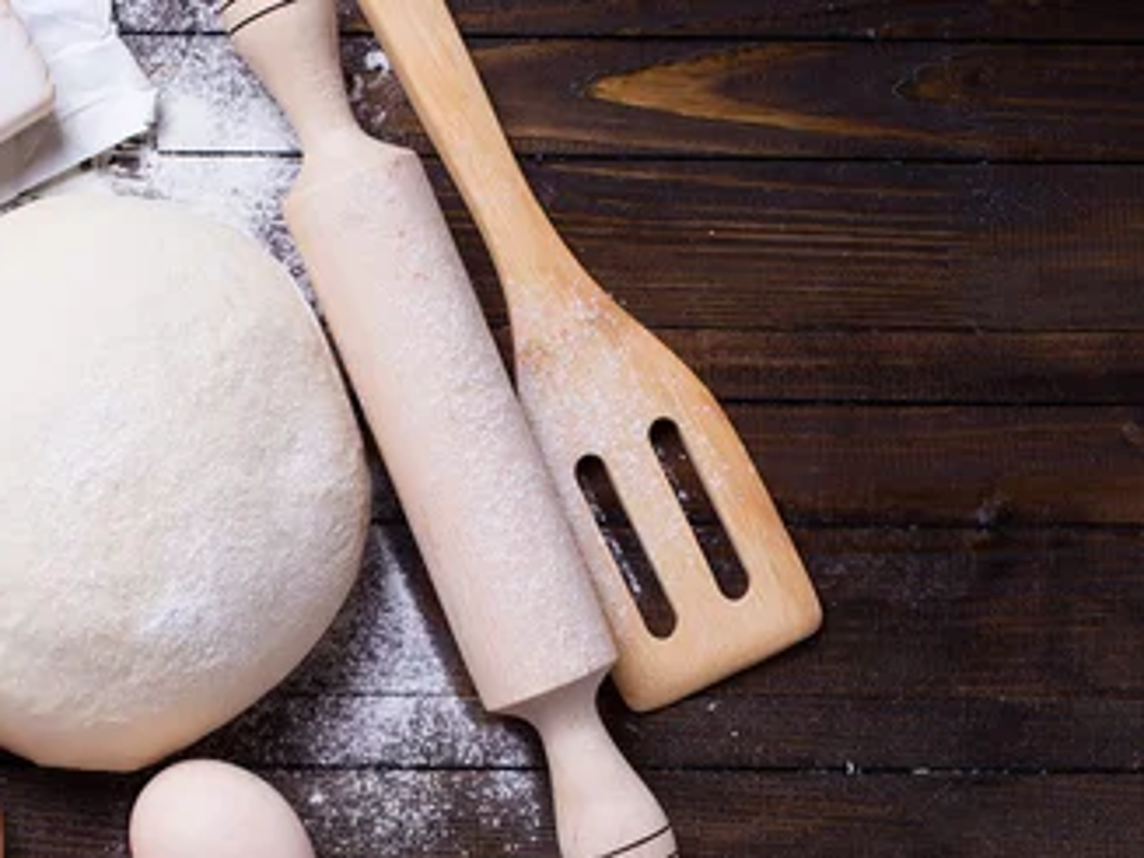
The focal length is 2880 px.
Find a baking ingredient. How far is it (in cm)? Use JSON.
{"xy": [99, 485], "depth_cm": 74.3}
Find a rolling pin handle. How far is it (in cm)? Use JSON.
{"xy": [599, 803], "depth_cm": 78.1}
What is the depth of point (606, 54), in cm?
82.0
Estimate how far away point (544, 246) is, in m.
0.805
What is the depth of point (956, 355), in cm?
82.6
